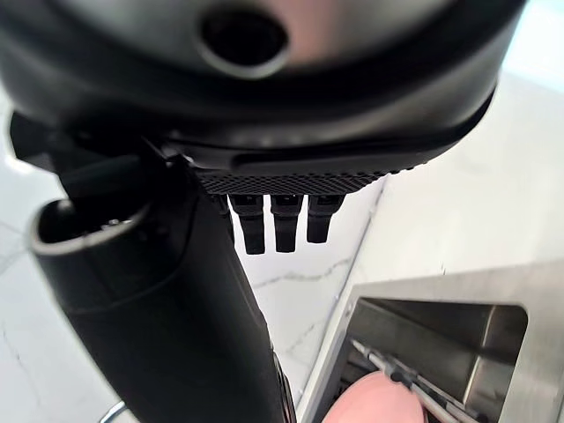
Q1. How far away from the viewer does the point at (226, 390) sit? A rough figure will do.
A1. The camera is 6 centimetres from the point at (226, 390).

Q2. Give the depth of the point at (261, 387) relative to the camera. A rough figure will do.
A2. It's about 7 centimetres away.

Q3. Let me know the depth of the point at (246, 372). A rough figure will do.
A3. 7 centimetres.

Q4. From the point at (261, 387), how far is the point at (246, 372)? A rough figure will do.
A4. approx 1 centimetre

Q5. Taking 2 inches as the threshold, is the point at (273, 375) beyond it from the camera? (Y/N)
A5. Y

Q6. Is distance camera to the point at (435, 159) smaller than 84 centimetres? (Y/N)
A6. Y

